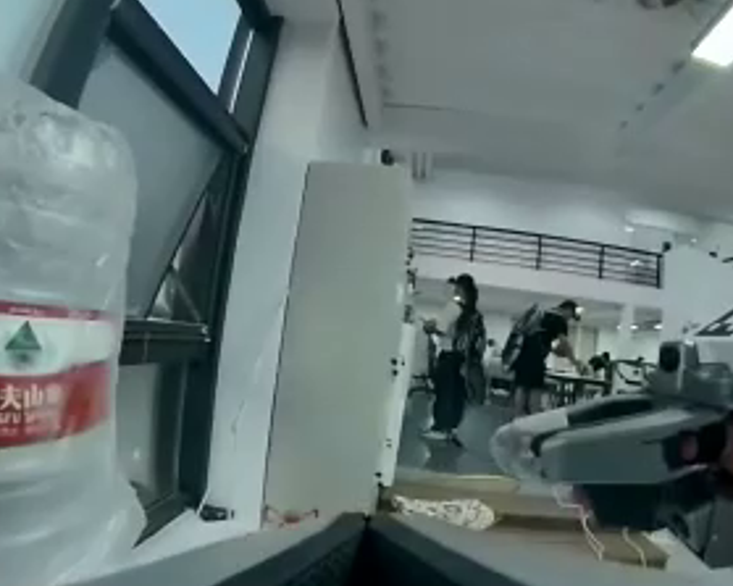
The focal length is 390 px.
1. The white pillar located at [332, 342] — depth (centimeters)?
149.1
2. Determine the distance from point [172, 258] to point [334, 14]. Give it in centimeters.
137.6
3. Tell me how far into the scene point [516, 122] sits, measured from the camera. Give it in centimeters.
280.7
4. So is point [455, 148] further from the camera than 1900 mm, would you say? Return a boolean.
True
